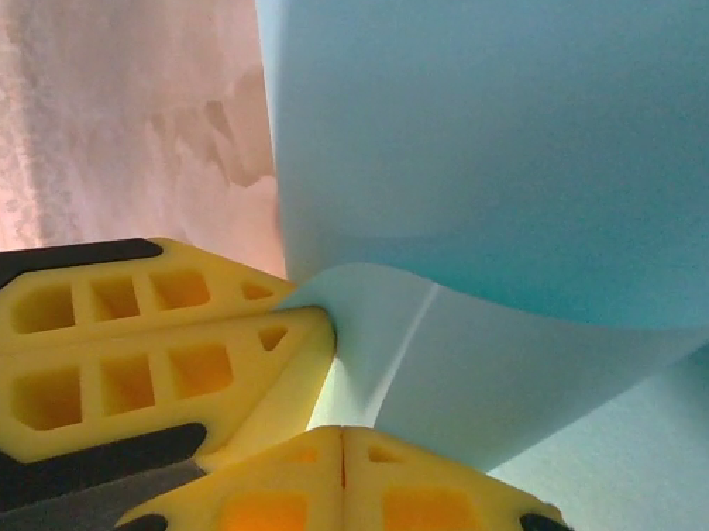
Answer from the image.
closest to cam between the surface at 688,290 and the surface at 268,21?
the surface at 688,290

Let me know the depth of the soft curl at 522,116. (in m) A rough figure will do.
~0.07 m

The surface at 202,130 is it farther from camera than the surface at 185,334?
yes

